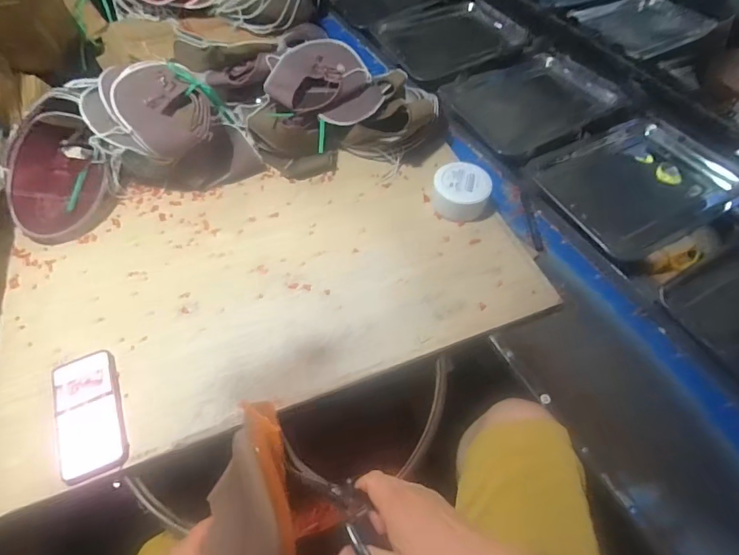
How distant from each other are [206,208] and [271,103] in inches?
9.18

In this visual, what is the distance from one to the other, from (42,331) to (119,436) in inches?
9.59

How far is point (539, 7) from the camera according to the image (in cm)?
129.3

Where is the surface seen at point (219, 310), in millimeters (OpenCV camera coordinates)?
(-239, 52, 688)

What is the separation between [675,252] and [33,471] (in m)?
1.832

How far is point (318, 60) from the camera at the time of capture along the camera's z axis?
868mm

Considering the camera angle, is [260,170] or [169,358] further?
[260,170]

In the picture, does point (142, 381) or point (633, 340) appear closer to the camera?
point (142, 381)

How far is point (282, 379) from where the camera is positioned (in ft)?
2.041

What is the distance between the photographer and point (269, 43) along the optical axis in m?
0.927

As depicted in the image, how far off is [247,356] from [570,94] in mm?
946

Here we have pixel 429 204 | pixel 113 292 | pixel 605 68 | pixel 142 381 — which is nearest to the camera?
pixel 142 381

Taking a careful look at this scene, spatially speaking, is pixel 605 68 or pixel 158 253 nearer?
pixel 158 253

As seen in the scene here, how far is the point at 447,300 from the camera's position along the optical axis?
709mm

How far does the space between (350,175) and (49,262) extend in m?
0.551

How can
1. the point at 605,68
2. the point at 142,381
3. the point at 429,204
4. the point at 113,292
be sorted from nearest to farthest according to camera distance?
the point at 142,381, the point at 113,292, the point at 429,204, the point at 605,68

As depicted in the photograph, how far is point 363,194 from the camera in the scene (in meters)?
0.830

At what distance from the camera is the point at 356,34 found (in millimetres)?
1298

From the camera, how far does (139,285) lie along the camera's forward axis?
27.72 inches

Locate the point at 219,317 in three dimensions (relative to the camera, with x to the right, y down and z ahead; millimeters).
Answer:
(-237, 63, 680)

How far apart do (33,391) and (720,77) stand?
1509 millimetres

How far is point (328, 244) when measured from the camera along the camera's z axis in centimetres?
76.2

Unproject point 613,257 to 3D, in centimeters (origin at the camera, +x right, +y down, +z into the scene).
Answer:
(42.2, -3.5, 74.6)
